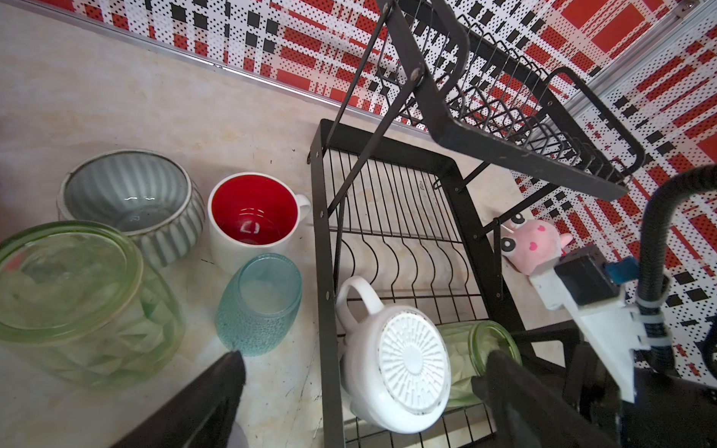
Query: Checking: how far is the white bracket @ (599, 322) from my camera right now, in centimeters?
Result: 17.4cm
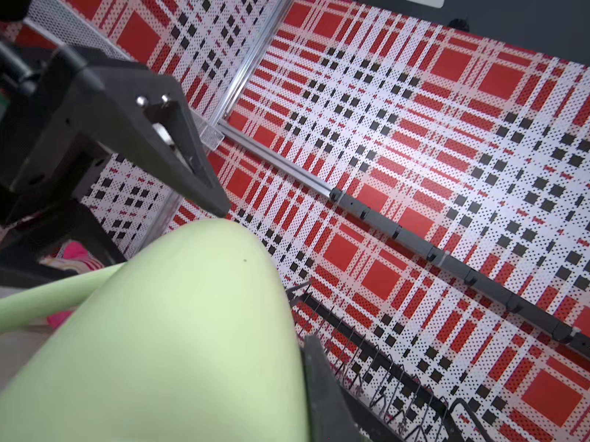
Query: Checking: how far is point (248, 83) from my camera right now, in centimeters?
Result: 80.2cm
